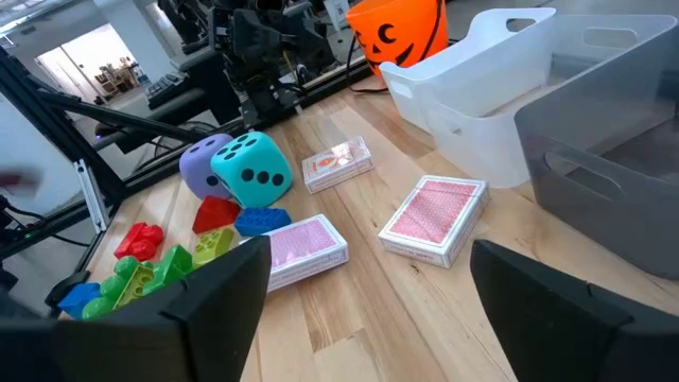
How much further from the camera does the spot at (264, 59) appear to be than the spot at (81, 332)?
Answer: 640mm.
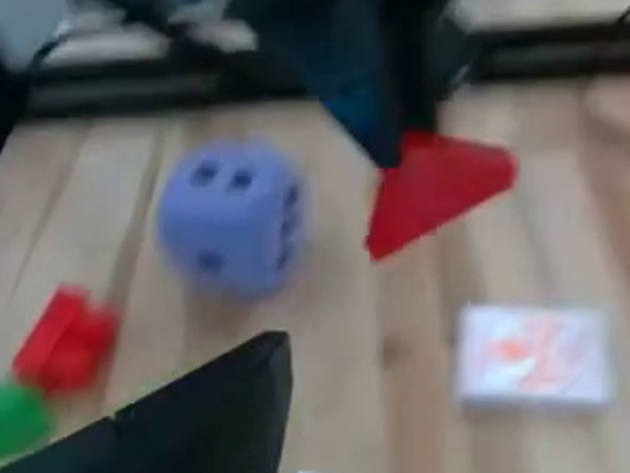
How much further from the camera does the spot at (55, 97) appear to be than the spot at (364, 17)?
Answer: 443mm.
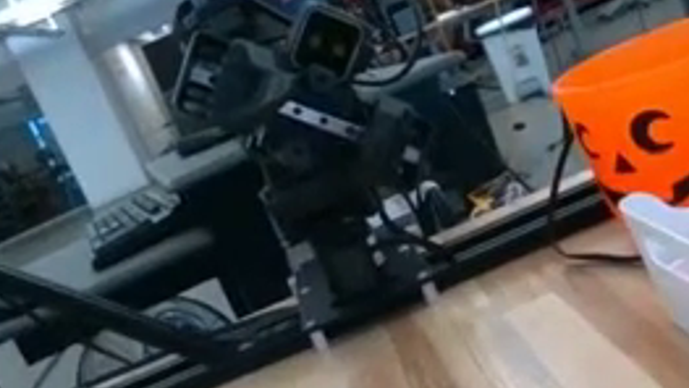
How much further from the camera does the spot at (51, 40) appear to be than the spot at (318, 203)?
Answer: 4507mm.
